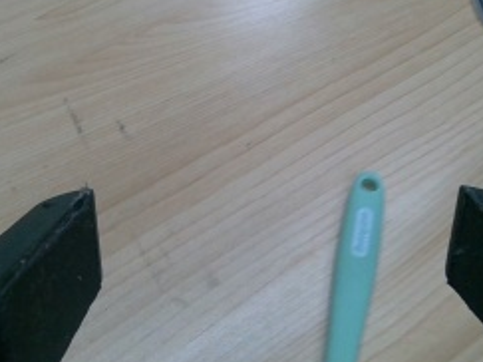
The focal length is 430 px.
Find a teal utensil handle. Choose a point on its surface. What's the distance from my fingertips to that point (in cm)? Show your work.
Where the fingertips would meet: pixel (265, 213), depth ≈ 11.4 cm
Teal utensil handle: pixel (358, 249), depth ≈ 19.2 cm
Forward = object depth − fingertip depth = 19.2 − 11.4 = 7.8 cm
Right of the fingertips ≈ 4.8 cm
Down from the fingertips ≈ 2.1 cm
Distance = √(forward² + right² + down²) = √(7.8² + 4.8² + 2.1²) = 9.4 cm
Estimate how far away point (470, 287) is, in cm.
9.1
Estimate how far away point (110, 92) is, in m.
0.252
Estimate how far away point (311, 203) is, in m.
0.210
